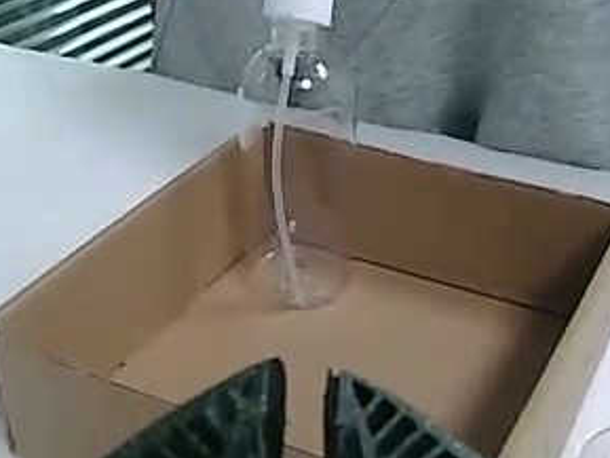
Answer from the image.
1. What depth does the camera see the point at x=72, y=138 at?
50.6 centimeters
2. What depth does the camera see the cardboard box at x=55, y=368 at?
26.3 centimeters
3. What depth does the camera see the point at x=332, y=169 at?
35.9 centimeters
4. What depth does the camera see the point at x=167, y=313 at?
35.6 centimeters
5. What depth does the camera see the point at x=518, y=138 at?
48.6 centimeters
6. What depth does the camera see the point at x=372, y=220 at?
38.0 centimeters
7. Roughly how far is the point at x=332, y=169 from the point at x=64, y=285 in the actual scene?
11.2 centimeters
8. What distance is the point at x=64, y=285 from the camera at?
29.8 centimeters
